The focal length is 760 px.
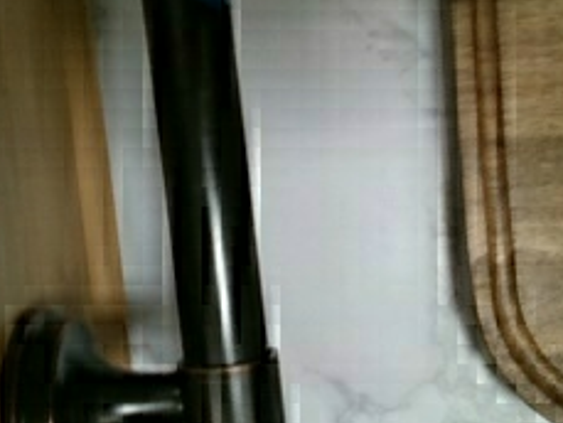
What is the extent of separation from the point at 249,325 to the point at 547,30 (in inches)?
5.78

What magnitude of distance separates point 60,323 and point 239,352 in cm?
4.4

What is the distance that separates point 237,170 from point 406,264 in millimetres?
107

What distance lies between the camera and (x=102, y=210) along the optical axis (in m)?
0.25

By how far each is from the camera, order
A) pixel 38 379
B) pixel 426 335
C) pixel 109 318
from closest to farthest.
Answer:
pixel 38 379 < pixel 109 318 < pixel 426 335

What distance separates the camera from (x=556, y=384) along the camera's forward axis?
0.26 m

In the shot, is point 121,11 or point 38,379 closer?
point 38,379

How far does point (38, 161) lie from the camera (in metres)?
0.20

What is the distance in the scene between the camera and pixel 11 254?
175 mm

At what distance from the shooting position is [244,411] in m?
0.18

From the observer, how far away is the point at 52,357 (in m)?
0.17

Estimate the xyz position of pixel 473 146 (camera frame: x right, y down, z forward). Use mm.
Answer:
(63, -22, 252)

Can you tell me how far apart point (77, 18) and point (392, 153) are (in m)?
0.12

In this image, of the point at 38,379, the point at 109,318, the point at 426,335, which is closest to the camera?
the point at 38,379

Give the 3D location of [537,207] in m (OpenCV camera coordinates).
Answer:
(0.085, -0.001, 0.254)

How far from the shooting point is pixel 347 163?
26.8 centimetres

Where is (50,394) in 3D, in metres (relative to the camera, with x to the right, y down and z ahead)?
(-0.051, 0.040, 0.167)

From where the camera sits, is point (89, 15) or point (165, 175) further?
point (89, 15)

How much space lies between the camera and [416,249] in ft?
0.88

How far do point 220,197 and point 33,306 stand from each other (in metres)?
0.06

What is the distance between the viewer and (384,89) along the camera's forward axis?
26.7 cm

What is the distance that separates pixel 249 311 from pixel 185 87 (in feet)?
0.18

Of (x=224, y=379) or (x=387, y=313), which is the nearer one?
(x=224, y=379)
